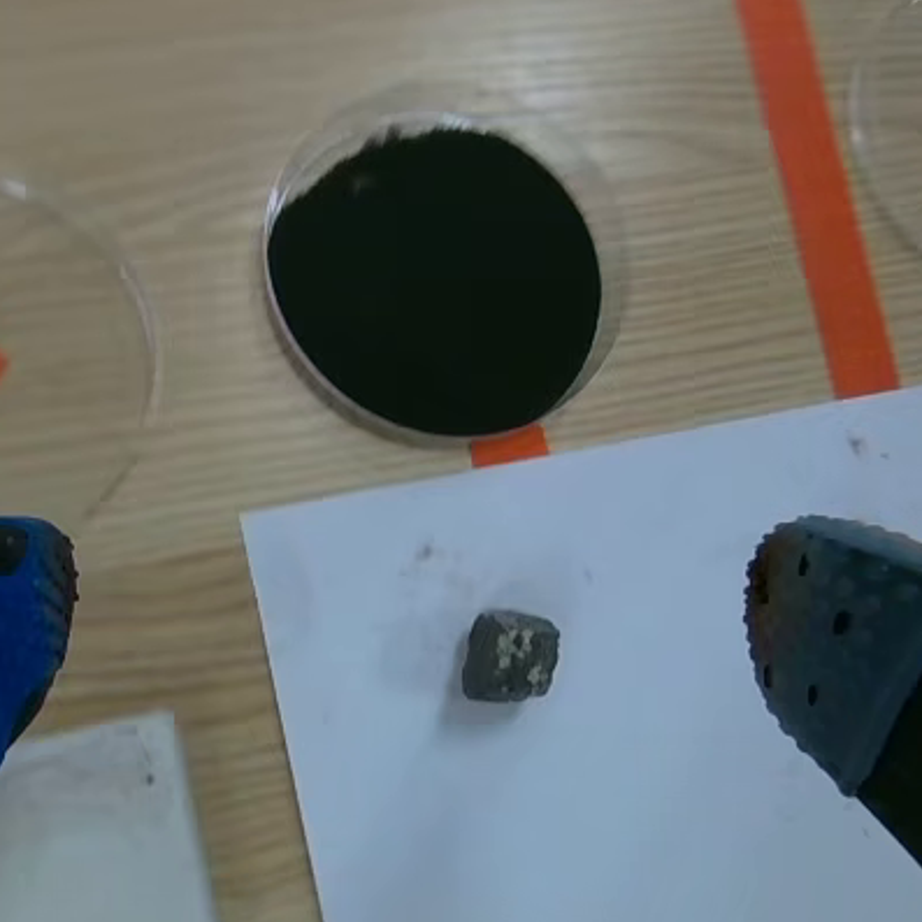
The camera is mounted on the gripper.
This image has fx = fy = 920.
| the grey stone located at (512, 660) physical width (inches) | 0.8 |
| nearer the camera, the black powder dish located at (433, 272) or the white slab located at (56, 911) | white slab |
| spatial distance the white slab located at (56, 911) to the black powder dish located at (433, 272) (inches) | 6.5 |
| the grey stone located at (512, 660) depth (from camera) (inches) | 7.6 |
